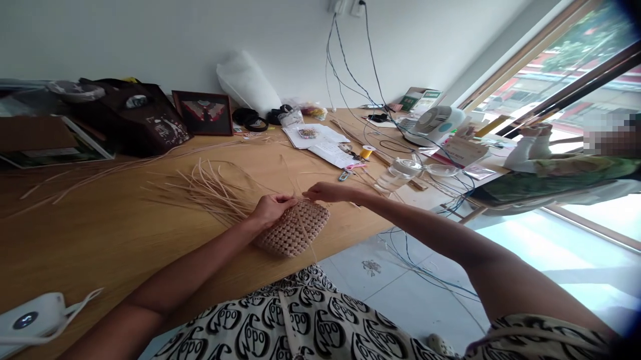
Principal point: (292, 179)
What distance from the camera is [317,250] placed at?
0.376 m

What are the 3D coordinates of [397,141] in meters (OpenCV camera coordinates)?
(0.648, -0.312, 0.970)

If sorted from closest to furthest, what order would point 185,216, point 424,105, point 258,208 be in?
point 258,208 < point 185,216 < point 424,105

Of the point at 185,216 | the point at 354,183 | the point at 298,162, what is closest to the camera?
the point at 185,216

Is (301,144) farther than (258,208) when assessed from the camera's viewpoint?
Yes

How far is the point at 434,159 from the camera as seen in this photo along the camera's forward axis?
87.5 cm

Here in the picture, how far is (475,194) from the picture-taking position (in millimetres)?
1119

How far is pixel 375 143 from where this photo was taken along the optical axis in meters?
0.916

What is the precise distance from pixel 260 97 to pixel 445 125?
1.040m

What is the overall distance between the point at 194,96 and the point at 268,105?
1.254 feet

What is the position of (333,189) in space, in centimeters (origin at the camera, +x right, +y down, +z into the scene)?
(8.2, 2.8, 31.7)

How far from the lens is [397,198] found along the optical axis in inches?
22.25

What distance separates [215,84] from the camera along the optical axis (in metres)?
0.890

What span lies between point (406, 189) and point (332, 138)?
48.0cm

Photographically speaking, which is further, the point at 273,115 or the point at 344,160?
the point at 273,115

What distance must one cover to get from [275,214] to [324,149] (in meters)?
0.548

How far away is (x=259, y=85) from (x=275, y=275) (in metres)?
1.105

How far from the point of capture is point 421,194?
610mm

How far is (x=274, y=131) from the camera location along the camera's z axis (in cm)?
87.7

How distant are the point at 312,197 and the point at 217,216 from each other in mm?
261

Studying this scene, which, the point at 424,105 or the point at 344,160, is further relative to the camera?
the point at 424,105

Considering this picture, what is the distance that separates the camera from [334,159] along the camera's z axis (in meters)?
0.685

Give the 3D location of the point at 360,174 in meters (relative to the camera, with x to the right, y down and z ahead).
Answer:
(0.280, -0.028, 0.644)
